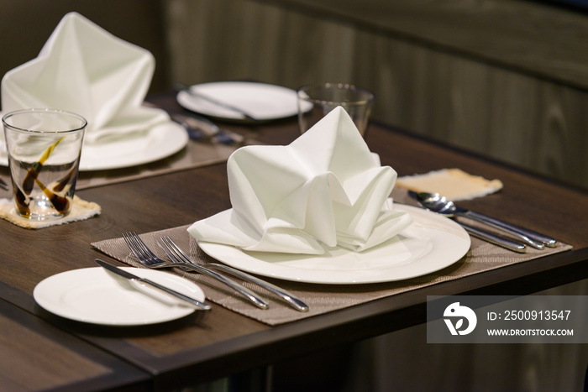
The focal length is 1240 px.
Prompt: Can u tell how long the beige woven placemat @ (320, 292) is
Response: approx. 17.9 inches

Prompt: How long does the white dinner plate @ (364, 264) measure from end to end?
Response: approx. 10.2 inches

Prompt: Tell me the actual length of the small white side plate @ (115, 297).
Response: approx. 6.0 inches

